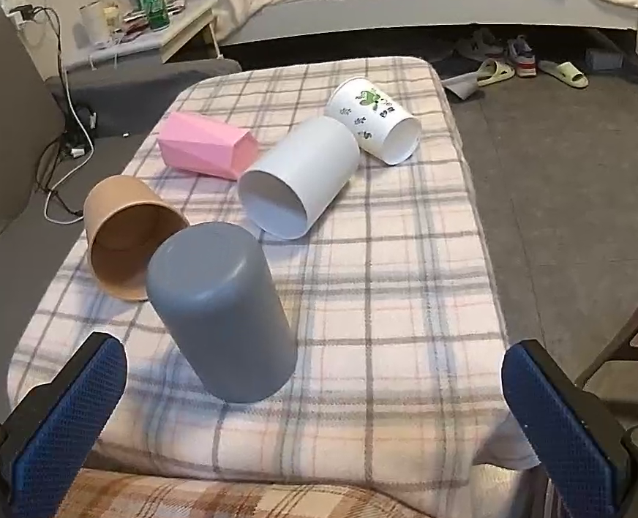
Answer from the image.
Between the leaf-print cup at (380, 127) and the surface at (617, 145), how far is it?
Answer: 124.2 cm
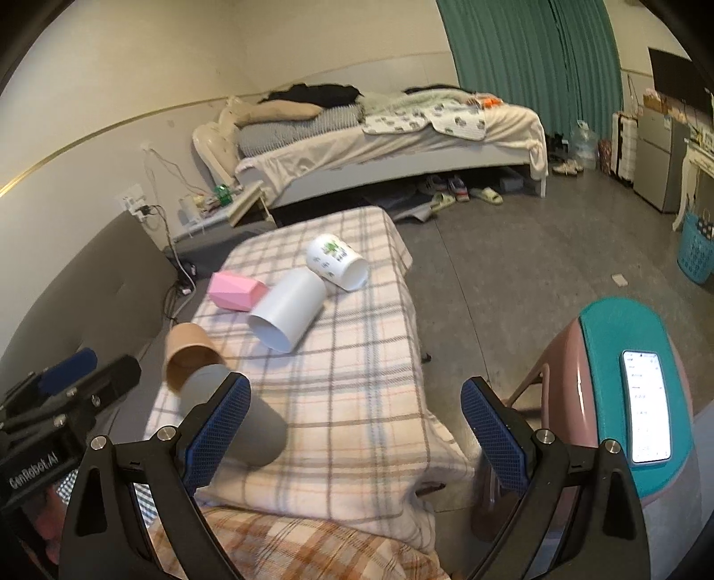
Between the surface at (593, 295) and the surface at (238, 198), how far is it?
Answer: 171.8 cm
